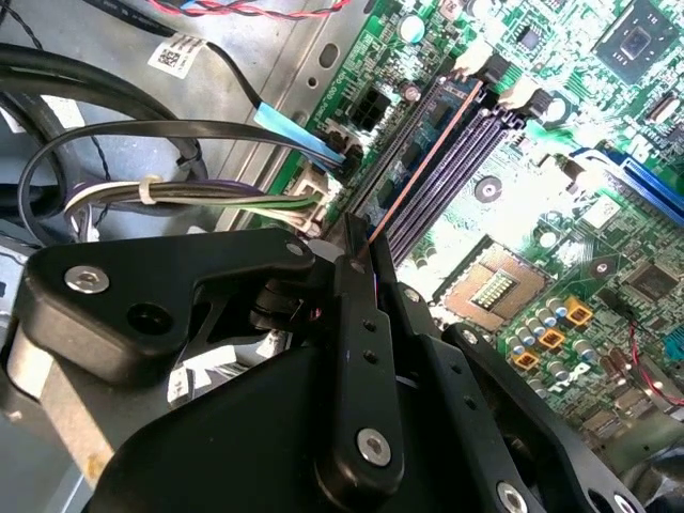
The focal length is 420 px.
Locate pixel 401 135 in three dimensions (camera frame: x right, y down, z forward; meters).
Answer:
(0.023, -0.047, 0.164)

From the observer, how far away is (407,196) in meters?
0.18

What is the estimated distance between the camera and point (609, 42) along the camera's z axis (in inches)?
6.06

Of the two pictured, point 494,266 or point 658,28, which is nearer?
point 658,28

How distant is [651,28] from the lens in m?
0.15

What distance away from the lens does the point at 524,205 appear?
7.35 inches

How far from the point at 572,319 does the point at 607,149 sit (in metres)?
0.08

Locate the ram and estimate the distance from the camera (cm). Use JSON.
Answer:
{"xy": [425, 167], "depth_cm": 17.2}

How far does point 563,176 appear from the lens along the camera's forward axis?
0.18 meters

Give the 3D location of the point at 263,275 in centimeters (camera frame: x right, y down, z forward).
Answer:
(-1.8, 0.5, 9.9)

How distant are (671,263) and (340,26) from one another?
191 mm

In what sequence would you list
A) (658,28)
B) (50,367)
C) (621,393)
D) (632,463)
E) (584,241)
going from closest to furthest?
1. (50,367)
2. (658,28)
3. (584,241)
4. (632,463)
5. (621,393)

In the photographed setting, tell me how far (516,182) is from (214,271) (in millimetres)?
143

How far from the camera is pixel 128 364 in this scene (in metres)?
0.06

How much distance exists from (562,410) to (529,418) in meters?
0.20

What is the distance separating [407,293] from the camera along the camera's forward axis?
0.13 m

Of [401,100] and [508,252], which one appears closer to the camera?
[401,100]

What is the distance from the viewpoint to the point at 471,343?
111mm
